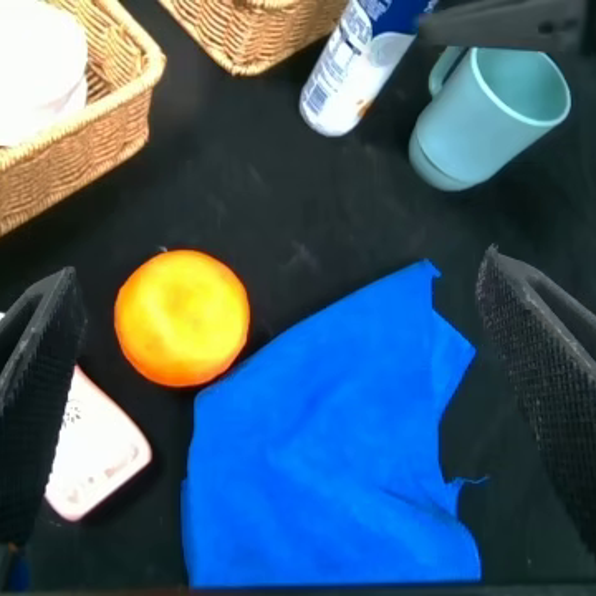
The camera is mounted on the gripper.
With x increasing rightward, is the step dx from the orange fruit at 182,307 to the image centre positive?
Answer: yes
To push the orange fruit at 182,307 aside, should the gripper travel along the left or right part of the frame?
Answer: left
